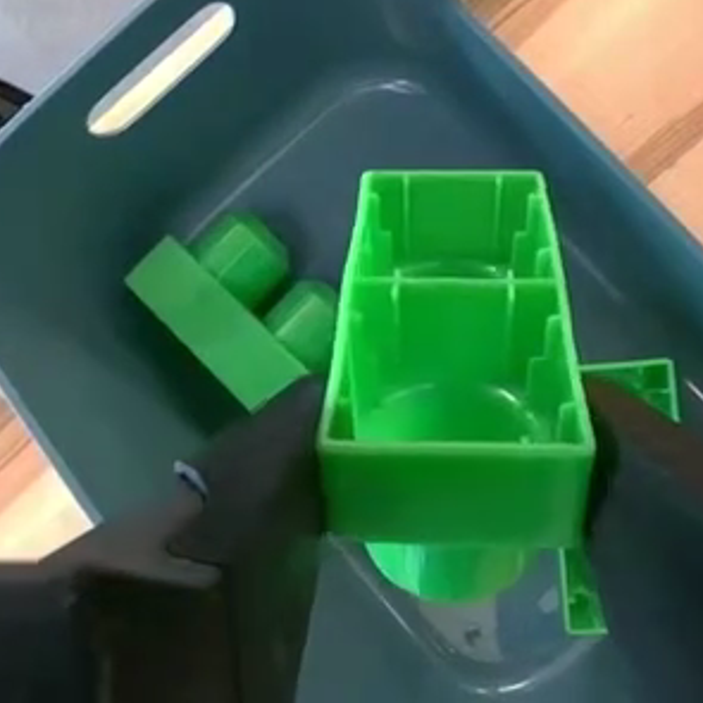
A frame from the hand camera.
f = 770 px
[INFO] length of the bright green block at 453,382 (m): 0.06
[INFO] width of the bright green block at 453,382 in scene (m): 0.03
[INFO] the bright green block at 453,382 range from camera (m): 0.11
